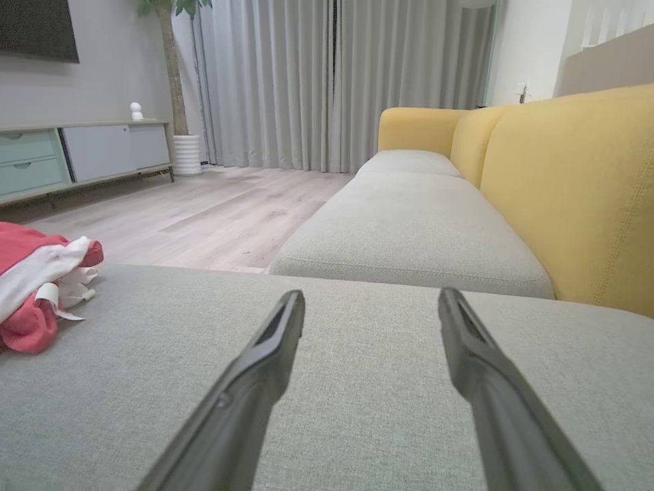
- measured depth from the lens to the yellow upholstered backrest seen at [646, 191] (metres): 0.44
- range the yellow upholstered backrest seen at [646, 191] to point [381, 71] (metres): 3.40
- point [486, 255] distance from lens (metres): 0.62
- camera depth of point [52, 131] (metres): 2.08
